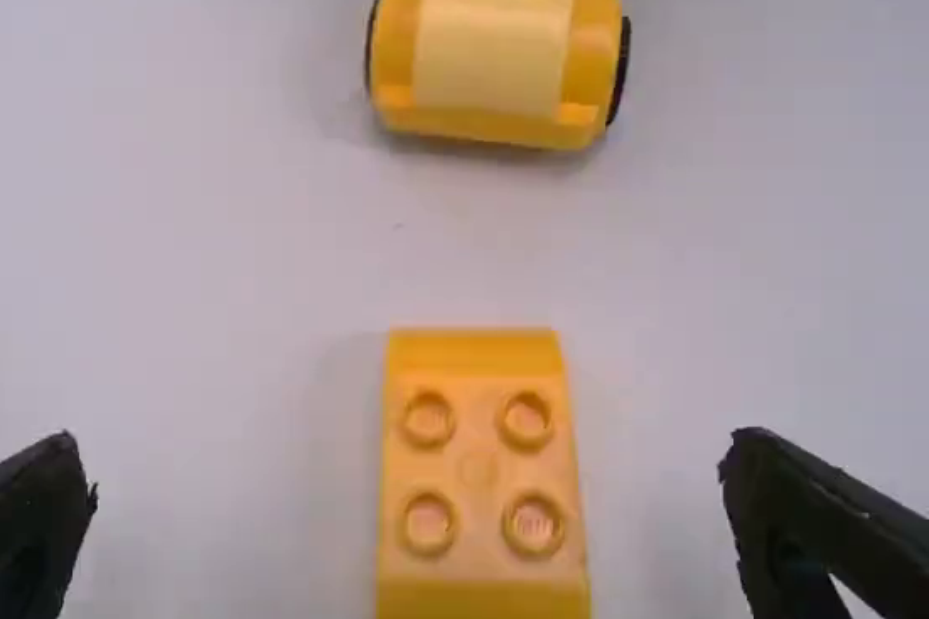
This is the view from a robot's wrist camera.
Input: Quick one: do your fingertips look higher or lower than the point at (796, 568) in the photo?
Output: higher
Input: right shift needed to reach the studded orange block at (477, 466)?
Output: yes
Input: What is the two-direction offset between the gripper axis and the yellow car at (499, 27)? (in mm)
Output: right by 20 millimetres, then up by 50 millimetres
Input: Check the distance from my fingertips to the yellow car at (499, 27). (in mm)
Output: 90 millimetres
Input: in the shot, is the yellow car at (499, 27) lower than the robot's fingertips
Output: no
